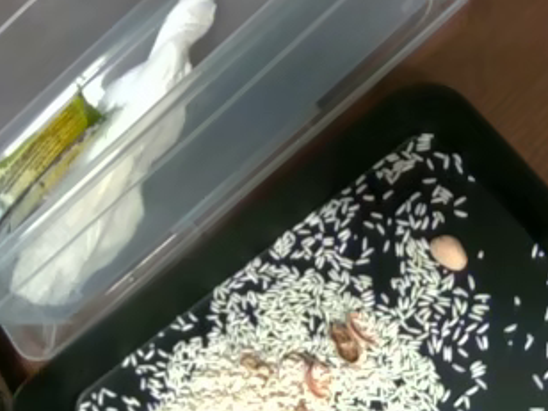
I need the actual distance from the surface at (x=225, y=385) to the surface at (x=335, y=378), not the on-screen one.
5.7 cm or so.
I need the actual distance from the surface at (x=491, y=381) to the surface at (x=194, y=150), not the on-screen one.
17.2 cm or so.
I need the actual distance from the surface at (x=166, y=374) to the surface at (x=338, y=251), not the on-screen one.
11.1 cm or so.
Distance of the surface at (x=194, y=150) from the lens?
It's 26.9 cm away.
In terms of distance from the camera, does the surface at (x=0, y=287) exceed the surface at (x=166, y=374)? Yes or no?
No
